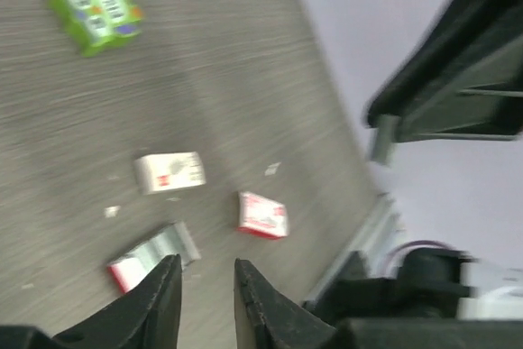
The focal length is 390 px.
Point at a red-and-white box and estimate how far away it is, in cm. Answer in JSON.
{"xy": [261, 211], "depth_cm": 40.7}
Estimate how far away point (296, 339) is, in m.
0.070
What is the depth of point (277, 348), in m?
0.060
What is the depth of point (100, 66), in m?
0.321
